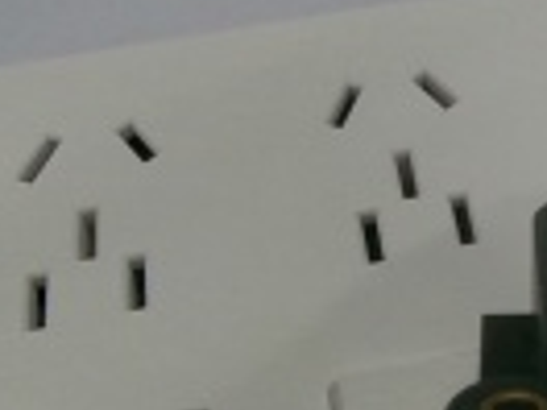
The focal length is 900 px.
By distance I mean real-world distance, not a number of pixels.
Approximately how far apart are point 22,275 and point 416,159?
0.055 metres

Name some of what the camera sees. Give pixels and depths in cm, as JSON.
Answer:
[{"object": "power strip", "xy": [263, 279], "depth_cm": 12.3}]

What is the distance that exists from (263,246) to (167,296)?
0.045 feet

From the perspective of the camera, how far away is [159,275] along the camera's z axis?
12.7 cm

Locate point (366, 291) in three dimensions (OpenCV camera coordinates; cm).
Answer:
(1.2, 1.1, 11.9)

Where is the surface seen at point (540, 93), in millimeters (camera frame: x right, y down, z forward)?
(40, -17, 131)

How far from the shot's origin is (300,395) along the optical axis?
114mm

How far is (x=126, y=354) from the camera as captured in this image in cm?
12.2

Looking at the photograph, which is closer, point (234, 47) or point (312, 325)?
point (312, 325)

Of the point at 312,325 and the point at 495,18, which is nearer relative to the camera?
the point at 312,325

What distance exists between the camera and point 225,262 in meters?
0.126

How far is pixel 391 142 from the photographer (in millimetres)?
131

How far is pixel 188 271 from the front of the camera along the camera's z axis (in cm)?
12.6

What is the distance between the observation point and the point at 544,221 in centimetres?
9.7

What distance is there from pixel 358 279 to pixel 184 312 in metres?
0.023

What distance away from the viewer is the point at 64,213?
135 mm

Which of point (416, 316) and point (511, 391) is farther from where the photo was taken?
point (416, 316)

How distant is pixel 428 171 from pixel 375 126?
11 mm
